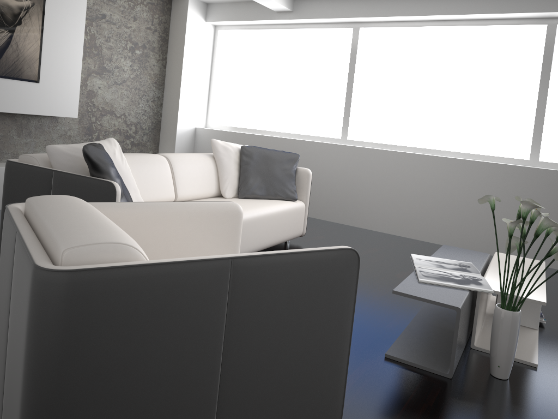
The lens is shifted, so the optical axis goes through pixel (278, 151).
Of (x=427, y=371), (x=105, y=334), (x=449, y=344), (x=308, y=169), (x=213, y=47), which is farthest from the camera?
(x=213, y=47)

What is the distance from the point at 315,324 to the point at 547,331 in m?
2.01

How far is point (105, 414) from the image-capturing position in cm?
108

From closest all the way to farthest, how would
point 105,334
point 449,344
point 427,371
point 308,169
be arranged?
point 105,334 → point 427,371 → point 449,344 → point 308,169

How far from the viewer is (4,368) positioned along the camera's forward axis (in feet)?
4.31

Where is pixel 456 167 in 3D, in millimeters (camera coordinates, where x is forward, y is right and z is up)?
(4686, 1738, -155)

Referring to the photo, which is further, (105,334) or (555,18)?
(555,18)

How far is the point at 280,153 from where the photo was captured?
424 cm

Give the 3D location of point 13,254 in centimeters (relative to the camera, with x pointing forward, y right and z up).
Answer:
(130, -72, -28)

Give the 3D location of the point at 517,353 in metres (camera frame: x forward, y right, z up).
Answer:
(2.35, 1.17, -0.99)

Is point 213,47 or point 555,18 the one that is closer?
point 555,18

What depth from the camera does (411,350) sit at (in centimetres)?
227

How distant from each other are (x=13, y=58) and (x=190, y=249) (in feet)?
10.7

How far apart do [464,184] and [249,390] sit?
3858 mm

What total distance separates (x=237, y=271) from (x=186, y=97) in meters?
5.16

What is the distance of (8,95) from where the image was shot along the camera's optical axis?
424 cm

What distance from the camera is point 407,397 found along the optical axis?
6.18ft

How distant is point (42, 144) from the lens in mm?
4865

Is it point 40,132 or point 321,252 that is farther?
point 40,132

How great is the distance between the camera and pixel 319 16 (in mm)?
5470

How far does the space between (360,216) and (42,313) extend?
443 centimetres

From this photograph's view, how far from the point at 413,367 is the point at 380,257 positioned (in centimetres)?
189

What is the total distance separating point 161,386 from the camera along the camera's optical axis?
3.76 ft
